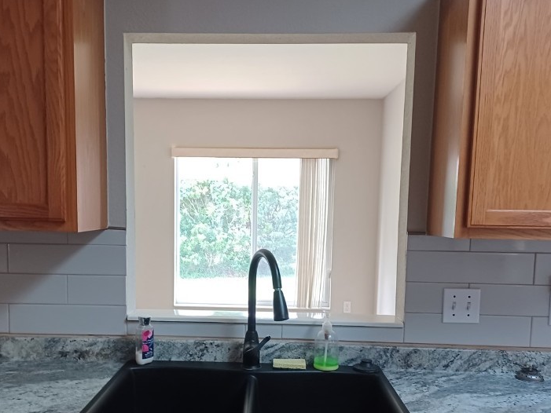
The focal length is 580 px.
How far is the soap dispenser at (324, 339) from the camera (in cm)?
188.9
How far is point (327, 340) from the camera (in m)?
1.85
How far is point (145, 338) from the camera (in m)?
1.89
